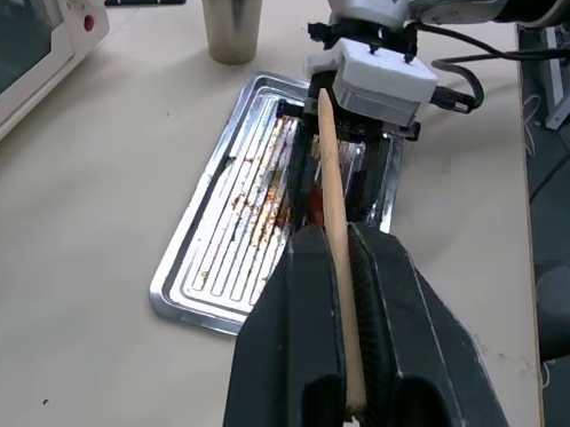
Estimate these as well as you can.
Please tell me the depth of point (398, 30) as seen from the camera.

Depth: 27.5 cm.

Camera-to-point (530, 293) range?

I'd estimate 28.8 cm.

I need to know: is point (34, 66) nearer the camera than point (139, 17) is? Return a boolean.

True

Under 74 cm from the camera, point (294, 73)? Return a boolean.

True

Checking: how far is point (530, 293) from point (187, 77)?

32.8 cm or so.

